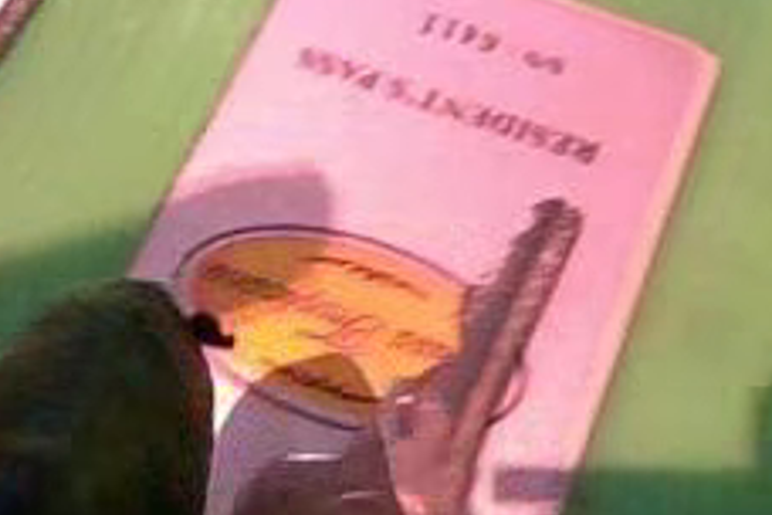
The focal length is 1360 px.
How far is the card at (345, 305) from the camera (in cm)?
14.4
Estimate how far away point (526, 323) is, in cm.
13.9
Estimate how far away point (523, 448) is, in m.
0.133
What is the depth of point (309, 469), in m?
0.130
